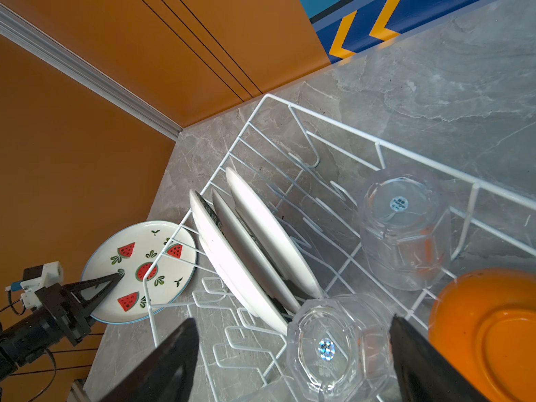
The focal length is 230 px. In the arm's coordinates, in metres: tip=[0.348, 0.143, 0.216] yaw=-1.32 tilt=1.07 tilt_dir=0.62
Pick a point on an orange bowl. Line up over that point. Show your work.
Orange bowl: at (527, 339)
Where the gripper would land: (368, 328)
Gap right in the picture ≈ 0.089 m
Gap up in the picture ≈ -0.006 m
Picture right, in the arm's axes = (cos(yaw), sin(yaw)) = (cos(-1.32), sin(-1.32)) = (0.248, -0.969)
Picture up, in the arm's axes = (-sin(yaw), cos(yaw)) = (0.969, 0.248)
Move = gap right × picture right + gap up × picture up = 0.089 × (0.248, -0.969) + (-0.006) × (0.969, 0.248) = (0.016, -0.088) m
Target = tip + move = (0.348, 0.143) + (0.016, -0.088) = (0.364, 0.055) m
Distance to move = √(0.016² + (-0.088)²) = 0.089 m
Already lined up (within 0.02 m)? 0.089 ≥ 0.02, so no
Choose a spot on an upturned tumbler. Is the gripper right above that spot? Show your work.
Upturned tumbler: at (335, 346)
Where the gripper would land: (368, 328)
Gap right in the picture ≈ -0.024 m
Gap up in the picture ≈ -0.010 m
Picture right, in the arm's axes = (cos(yaw), sin(yaw)) = (cos(-1.32), sin(-1.32)) = (0.248, -0.969)
Picture up, in the arm's axes = (-sin(yaw), cos(yaw)) = (0.969, 0.248)
Move = gap right × picture right + gap up × picture up = -0.024 × (0.248, -0.969) + (-0.010) × (0.969, 0.248) = (-0.016, 0.021) m
Target = tip + move = (0.348, 0.143) + (-0.016, 0.021) = (0.332, 0.164) m
Distance to move = √((-0.016)² + 0.021²) = 0.026 m
Lined up (within 0.02 m)? 0.026 ≥ 0.02, so no
